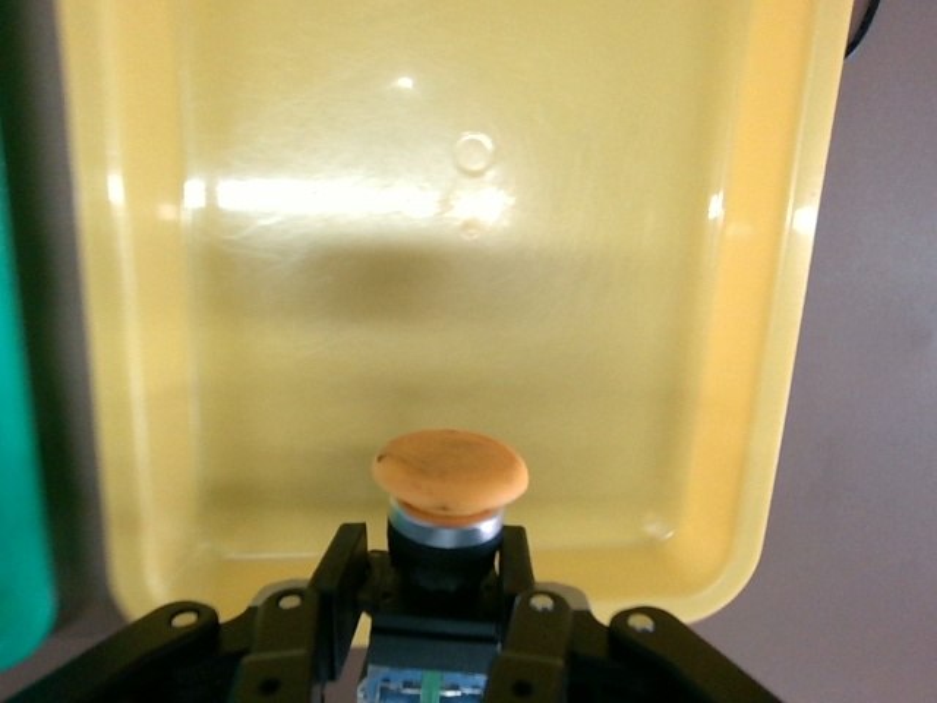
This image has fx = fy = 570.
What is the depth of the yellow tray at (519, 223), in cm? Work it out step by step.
True size: about 26.5 cm
Opposite edges: (88, 309), (800, 309)
Apparent size = 800 - 88 = 712 px
Depth = focal length * true size / apparent size = 570 * 26.5 / 712 = 21.2 cm
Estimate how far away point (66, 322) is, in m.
0.21
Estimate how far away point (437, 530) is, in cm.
12.9
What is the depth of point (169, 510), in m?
0.22
